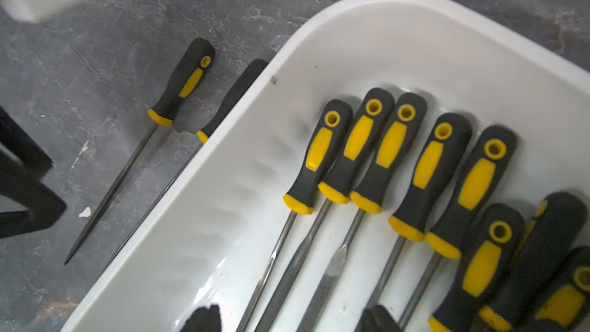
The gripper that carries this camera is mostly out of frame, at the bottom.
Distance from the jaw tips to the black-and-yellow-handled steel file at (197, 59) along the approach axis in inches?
The axial distance from the jaws to the black-and-yellow-handled steel file at (197, 59) is 6.4 inches.

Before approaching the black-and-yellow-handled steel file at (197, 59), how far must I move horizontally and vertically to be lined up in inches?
Pointing the fingers straight at the black-and-yellow-handled steel file at (197, 59) calls for a shift of 2.5 inches left and 0.8 inches up.

